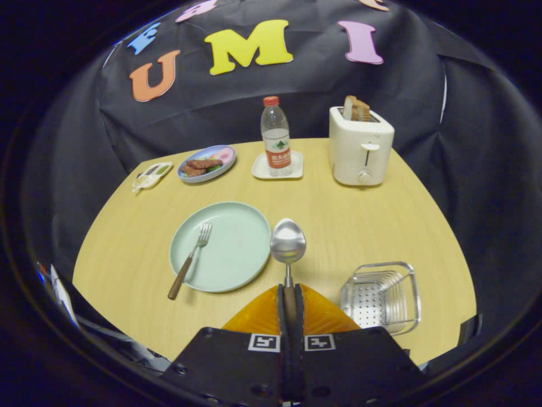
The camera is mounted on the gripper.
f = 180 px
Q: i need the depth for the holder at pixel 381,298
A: 20.1 cm.
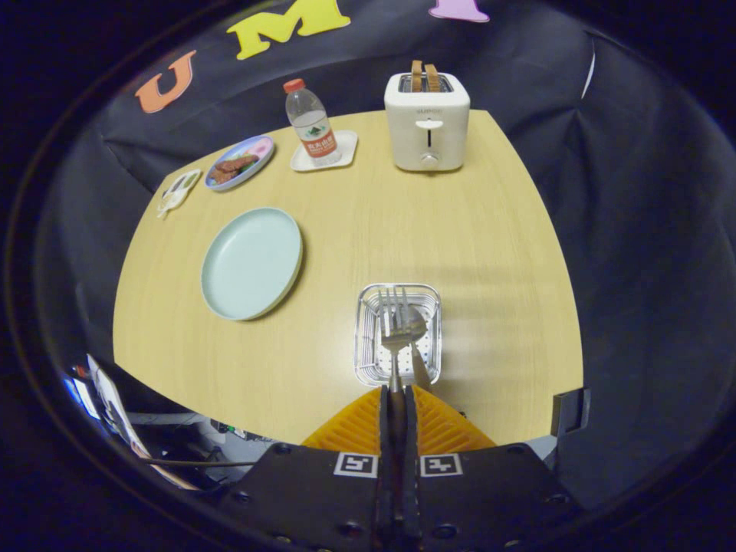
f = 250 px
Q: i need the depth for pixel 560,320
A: 26.4 cm.
